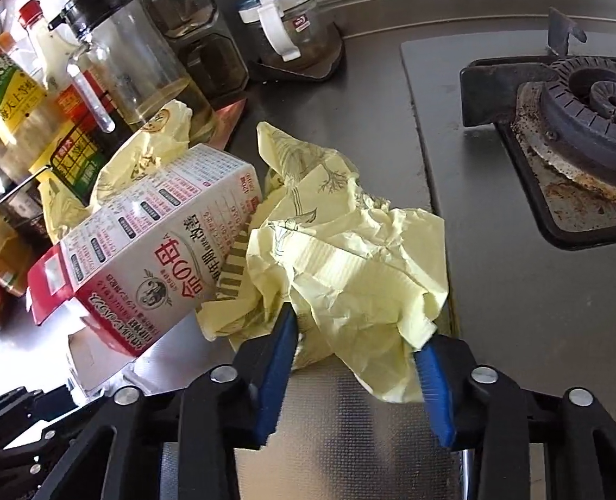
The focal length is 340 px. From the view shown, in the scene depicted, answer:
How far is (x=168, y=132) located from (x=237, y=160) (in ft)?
0.152

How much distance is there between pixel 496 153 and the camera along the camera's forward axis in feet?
0.554

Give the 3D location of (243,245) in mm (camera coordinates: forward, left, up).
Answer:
(164, 32, 2)

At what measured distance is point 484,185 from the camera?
160mm

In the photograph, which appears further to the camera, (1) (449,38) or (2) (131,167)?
(1) (449,38)

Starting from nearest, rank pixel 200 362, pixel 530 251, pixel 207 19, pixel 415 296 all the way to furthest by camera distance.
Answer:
pixel 415 296 → pixel 530 251 → pixel 200 362 → pixel 207 19

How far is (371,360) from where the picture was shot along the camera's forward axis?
0.109 m

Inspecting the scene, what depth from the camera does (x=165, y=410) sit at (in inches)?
2.97

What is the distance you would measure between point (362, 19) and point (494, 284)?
0.371m

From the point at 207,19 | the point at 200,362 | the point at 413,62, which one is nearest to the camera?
the point at 200,362

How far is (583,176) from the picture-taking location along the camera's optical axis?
5.32 inches

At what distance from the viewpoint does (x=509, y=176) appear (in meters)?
0.156

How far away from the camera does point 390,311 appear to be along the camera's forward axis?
0.098 metres

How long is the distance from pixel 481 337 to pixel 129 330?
15.5 cm

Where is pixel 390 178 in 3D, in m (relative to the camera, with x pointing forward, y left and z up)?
(0.201, -0.051, 0.044)

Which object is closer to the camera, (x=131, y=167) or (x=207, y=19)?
(x=131, y=167)

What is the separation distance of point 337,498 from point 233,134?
0.972 feet

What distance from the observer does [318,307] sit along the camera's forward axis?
106 mm

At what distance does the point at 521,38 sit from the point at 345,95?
0.658 feet

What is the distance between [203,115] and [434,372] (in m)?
0.291

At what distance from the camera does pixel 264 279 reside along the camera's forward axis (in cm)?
13.5

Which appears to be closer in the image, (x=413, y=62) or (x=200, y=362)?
(x=200, y=362)

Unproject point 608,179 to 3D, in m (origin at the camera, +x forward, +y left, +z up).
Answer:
(0.126, -0.164, 0.037)
